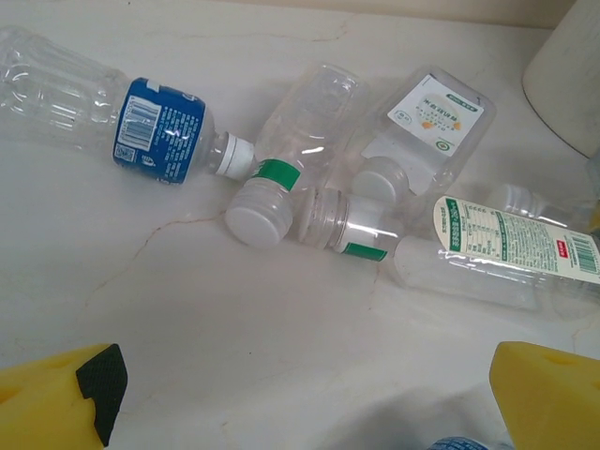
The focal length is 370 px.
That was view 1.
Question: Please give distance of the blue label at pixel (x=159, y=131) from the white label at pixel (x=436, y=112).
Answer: They're about 8.7 in apart.

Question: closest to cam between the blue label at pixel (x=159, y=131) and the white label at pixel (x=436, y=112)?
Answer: The blue label, it seems.

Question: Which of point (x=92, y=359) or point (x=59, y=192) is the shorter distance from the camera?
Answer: Point (x=92, y=359), I think.

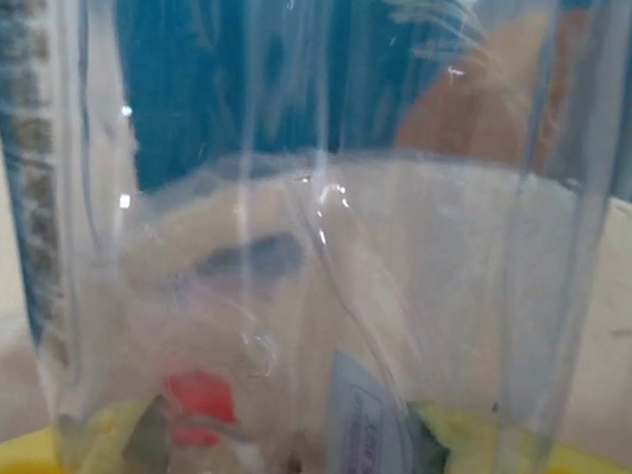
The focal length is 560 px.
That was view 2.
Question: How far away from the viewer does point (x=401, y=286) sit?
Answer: Looks like 9.8 in.

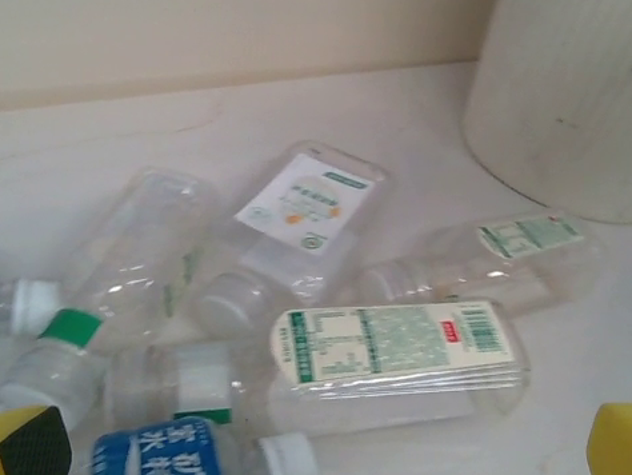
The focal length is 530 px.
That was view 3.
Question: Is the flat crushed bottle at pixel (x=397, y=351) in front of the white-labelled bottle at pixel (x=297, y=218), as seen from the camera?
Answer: yes

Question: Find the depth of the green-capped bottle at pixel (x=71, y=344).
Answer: I'd estimate 9.7 in.

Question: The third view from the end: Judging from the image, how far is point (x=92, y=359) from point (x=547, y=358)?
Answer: I'd say 3.9 in.

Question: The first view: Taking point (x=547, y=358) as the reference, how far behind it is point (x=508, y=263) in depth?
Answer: Looks like 5.7 in.

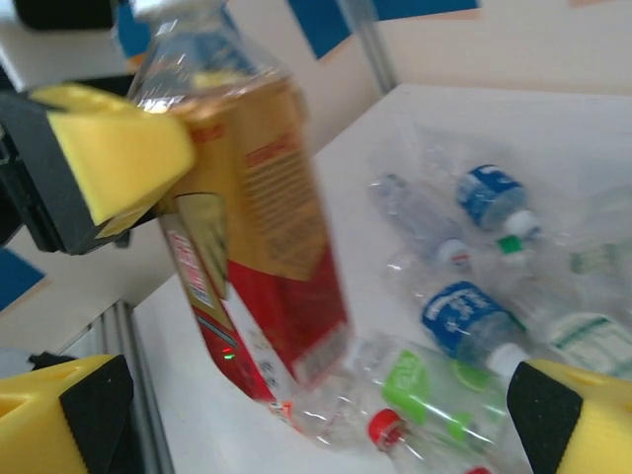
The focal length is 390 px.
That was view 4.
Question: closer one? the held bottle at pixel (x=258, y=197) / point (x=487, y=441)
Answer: Closer: the held bottle at pixel (x=258, y=197)

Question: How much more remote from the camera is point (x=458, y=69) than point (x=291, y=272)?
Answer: Around 20.8 in, I think.

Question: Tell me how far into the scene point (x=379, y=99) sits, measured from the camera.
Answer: That's 34.6 in.

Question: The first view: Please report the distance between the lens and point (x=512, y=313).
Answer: I'd say 10.9 in.

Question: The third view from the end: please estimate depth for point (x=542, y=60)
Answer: The camera is 10.8 in from point (x=542, y=60).

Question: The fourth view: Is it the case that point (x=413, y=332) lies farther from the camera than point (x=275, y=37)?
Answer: no

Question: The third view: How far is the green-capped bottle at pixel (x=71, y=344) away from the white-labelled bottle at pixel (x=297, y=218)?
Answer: Roughly 5.8 in in a straight line.

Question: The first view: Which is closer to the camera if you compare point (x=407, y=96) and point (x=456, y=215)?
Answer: Point (x=456, y=215) is closer.

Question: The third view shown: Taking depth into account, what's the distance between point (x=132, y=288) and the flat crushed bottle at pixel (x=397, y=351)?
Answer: About 5.6 in, straight-line.

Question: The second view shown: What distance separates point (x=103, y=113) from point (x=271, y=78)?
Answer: Looks like 3.1 in.

